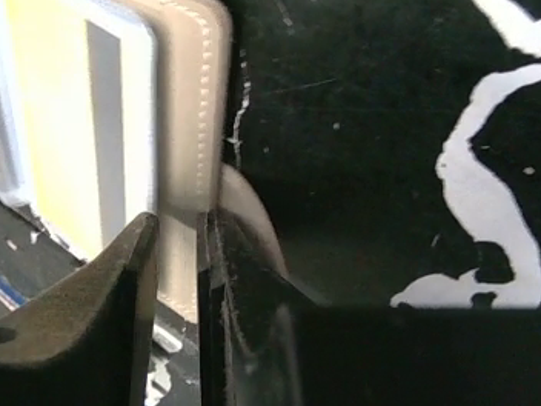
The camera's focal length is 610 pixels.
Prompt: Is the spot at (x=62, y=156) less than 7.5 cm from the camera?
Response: No.

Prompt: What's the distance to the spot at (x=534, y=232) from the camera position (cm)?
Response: 11

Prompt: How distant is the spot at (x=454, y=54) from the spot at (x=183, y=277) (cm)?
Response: 10

